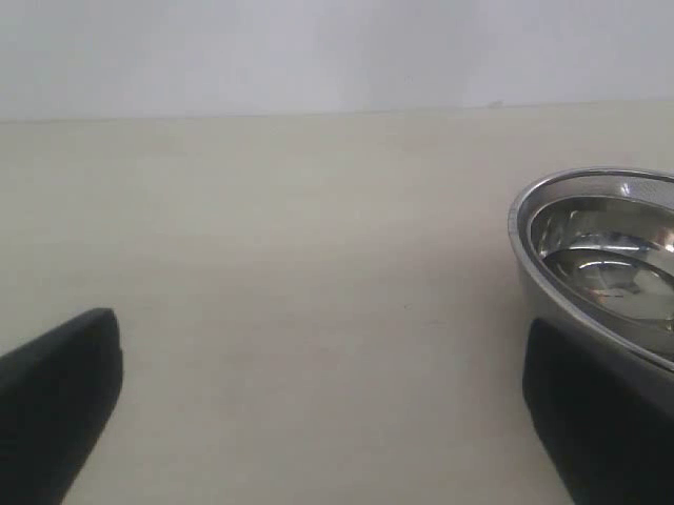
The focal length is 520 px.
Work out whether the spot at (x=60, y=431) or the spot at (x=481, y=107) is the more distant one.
the spot at (x=481, y=107)

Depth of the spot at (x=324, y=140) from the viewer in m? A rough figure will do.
0.61 m

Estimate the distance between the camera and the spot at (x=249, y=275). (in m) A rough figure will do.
0.40 m

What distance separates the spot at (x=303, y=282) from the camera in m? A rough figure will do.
0.40 m

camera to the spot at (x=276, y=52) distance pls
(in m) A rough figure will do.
0.63 m

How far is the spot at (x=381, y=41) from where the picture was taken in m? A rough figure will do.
0.64 m

